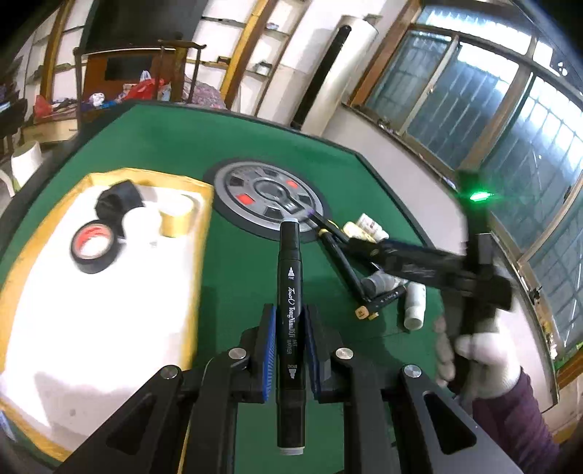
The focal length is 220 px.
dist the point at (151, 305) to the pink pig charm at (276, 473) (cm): Pink pig charm not visible
